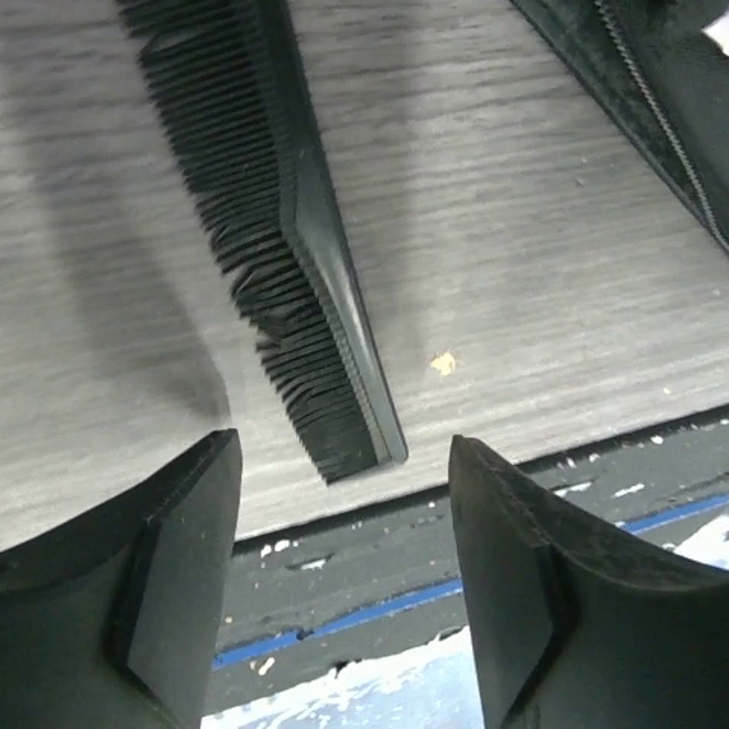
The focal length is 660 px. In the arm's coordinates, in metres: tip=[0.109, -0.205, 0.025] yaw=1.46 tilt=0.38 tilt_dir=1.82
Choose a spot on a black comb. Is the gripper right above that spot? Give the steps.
Black comb: pixel (222, 67)
Going straight down, the gripper lands at: (321, 409)
Error right in the image ~ -0.014 m
Error up in the image ~ 0.081 m
Image right, in the arm's axes = (cos(yaw), sin(yaw)) = (cos(1.46), sin(1.46)) = (0.111, 0.994)
Image up, in the arm's axes = (-sin(yaw), cos(yaw)) = (-0.994, 0.111)
Move = error right * image right + error up * image up = -0.014 * (0.111, 0.994) + 0.081 * (-0.994, 0.111) = (-0.082, -0.005) m
Target = tip + move = (0.109, -0.205) + (-0.082, -0.005) = (0.027, -0.210) m
Length of the move = sqrt((-0.082)**2 + (-0.005)**2) = 0.082 m
Lined up (within 0.02 m)? 0.082 >= 0.02, so no
